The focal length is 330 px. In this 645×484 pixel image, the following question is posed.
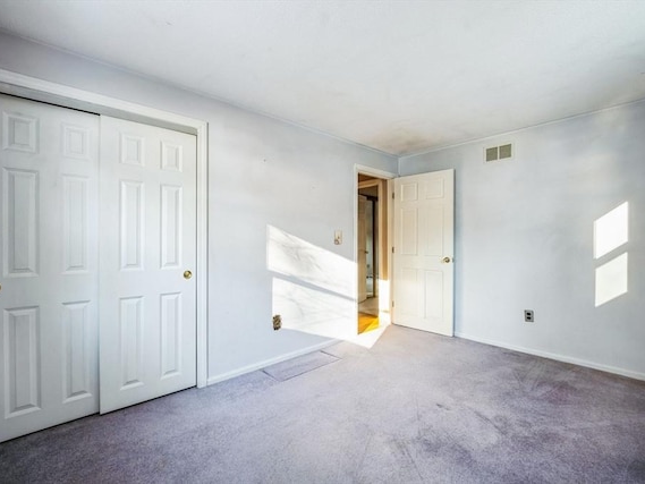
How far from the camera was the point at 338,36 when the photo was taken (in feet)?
6.34

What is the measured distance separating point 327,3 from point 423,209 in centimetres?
300

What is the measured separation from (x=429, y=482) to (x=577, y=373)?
220 centimetres

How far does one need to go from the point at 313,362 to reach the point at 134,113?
102 inches

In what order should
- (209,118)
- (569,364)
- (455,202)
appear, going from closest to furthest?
(209,118) → (569,364) → (455,202)

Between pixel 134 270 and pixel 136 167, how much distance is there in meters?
0.74

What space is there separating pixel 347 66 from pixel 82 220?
2.07m

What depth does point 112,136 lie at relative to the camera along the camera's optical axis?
2.26 metres

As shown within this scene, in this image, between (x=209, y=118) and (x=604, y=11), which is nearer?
(x=604, y=11)

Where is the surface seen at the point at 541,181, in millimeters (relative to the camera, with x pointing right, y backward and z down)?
(2250, -3404, -618)

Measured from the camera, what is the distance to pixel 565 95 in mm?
2714

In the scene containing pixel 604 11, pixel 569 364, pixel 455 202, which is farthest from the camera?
pixel 455 202

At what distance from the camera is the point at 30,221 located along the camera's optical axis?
6.56 feet

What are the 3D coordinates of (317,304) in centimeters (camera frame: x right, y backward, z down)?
(-5, -356, 67)

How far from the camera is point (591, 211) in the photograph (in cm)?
310

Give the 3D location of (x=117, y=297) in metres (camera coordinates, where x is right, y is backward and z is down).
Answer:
(-1.44, -2.29, 0.39)

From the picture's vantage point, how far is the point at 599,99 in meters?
2.79

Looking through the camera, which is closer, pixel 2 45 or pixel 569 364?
pixel 2 45

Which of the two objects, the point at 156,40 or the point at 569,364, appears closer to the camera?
the point at 156,40

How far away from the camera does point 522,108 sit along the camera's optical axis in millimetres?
2963

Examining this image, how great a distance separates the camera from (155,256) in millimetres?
2454

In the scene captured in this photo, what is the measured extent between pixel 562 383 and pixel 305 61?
3.24 metres

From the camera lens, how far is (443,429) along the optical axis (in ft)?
6.87
